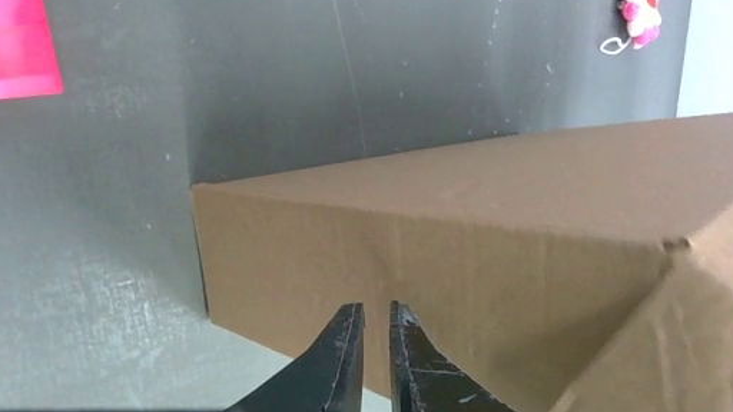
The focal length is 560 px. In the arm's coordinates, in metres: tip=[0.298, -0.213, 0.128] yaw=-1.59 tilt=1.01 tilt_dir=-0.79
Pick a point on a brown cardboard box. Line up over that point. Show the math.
Brown cardboard box: pixel (623, 272)
Where the gripper would land: (374, 316)
Offset right in the image ≈ 0.005 m
Offset up in the image ≈ 0.022 m
Image right, in the arm's axes = (cos(yaw), sin(yaw)) = (cos(-1.59), sin(-1.59)) = (-0.019, -1.000)
Image up, in the arm's axes = (-sin(yaw), cos(yaw)) = (1.000, -0.019)
Move = offset right * image right + offset up * image up = 0.005 * (-0.019, -1.000) + 0.022 * (1.000, -0.019) = (0.022, -0.005) m
Target = tip + move = (0.298, -0.213) + (0.022, -0.005) = (0.320, -0.218) m
Distance to move = sqrt(0.022^2 + (-0.005)^2) = 0.023 m
Lined up already (within 0.02 m)? 0.023 >= 0.02, so no
